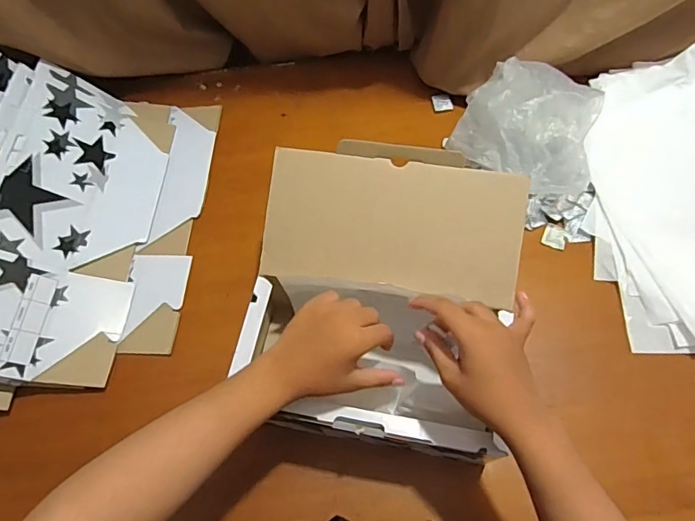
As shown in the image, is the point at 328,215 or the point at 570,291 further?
the point at 570,291

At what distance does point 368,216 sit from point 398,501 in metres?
0.30

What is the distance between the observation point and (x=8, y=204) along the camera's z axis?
593 millimetres

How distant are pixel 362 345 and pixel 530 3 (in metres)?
0.51

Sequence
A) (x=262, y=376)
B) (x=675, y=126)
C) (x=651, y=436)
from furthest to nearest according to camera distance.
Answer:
(x=675, y=126) > (x=651, y=436) > (x=262, y=376)

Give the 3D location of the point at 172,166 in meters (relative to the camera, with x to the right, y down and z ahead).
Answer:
(-0.269, -0.145, 0.730)

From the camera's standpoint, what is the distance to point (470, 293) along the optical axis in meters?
0.52

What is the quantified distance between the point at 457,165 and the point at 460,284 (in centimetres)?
12.8

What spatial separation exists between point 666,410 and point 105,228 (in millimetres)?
736

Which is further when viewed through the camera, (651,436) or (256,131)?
(256,131)

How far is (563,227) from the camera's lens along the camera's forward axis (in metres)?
0.66

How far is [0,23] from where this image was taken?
0.63 meters

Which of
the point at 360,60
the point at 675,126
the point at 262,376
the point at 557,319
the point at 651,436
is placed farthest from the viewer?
the point at 360,60

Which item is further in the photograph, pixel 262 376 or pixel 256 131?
pixel 256 131

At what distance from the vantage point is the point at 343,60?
0.83 m

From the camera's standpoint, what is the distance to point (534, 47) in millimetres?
691

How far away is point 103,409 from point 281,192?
1.119ft

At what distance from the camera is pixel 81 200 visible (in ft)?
2.16

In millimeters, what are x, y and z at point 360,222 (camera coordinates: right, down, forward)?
(15, -42, 536)

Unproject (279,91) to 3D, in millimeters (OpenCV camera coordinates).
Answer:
(-115, -285, 801)

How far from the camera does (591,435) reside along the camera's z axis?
1.692ft

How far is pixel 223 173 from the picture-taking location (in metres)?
0.72

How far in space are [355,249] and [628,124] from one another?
0.48m
